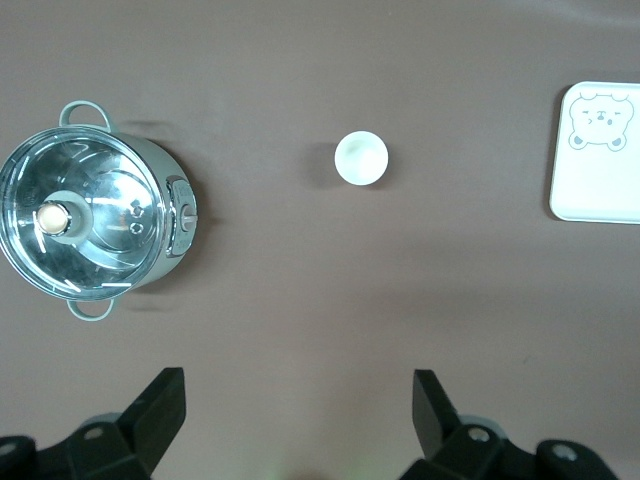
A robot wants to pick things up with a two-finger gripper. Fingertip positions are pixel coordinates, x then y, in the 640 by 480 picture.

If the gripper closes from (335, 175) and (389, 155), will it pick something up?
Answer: Yes

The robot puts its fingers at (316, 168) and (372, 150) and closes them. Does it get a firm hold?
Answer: No

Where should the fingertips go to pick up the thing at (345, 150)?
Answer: [[337, 141], [381, 179]]

